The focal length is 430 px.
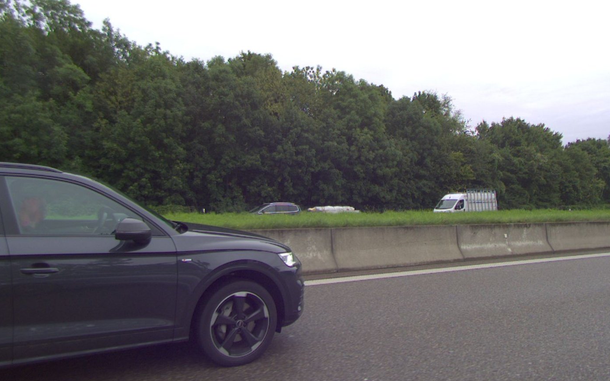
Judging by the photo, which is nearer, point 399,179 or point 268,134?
point 268,134

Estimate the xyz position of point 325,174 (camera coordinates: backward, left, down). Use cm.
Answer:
(-4676, -227, -164)

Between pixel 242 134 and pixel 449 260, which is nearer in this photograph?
pixel 449 260

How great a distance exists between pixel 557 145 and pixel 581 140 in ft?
48.5

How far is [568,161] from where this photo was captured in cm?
6641

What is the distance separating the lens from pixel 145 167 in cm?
3783

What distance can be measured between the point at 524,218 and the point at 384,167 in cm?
3407

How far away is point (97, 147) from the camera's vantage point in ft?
115

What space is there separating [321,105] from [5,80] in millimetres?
33001

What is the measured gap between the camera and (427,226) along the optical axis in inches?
386

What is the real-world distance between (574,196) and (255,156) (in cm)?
5568

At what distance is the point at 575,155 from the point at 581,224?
65250mm

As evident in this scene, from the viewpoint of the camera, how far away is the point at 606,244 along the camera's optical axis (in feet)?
42.8

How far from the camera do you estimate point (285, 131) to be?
4254 centimetres

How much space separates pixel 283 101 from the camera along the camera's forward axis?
136 ft

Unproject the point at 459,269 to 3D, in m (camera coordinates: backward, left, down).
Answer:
(-8.53, -3.06, 1.51)

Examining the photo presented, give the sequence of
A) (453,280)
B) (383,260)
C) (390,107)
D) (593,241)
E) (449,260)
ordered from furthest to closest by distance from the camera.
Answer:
(390,107) → (593,241) → (449,260) → (383,260) → (453,280)

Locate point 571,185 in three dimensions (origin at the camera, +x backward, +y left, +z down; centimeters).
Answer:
(-6672, -4102, -84)

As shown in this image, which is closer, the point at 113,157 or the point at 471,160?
the point at 113,157

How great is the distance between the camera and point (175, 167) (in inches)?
1436

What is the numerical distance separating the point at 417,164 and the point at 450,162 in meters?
3.86

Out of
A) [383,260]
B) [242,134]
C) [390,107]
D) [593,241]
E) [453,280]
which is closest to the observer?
[453,280]

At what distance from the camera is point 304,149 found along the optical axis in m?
41.8
